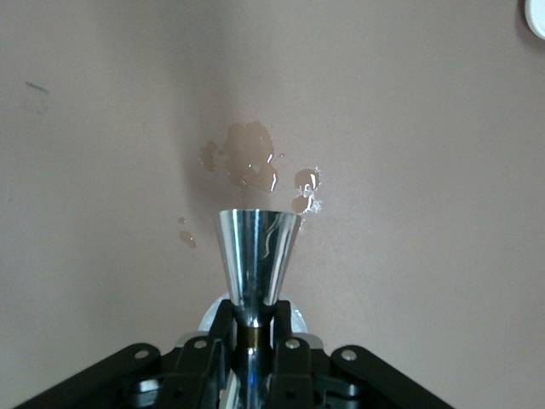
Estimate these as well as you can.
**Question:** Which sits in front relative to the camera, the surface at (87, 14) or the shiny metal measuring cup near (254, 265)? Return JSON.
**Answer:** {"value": "shiny metal measuring cup near (254, 265)"}

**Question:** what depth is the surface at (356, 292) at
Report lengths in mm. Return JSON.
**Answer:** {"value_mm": 374}

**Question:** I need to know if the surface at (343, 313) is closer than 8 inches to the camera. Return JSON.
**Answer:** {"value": false}

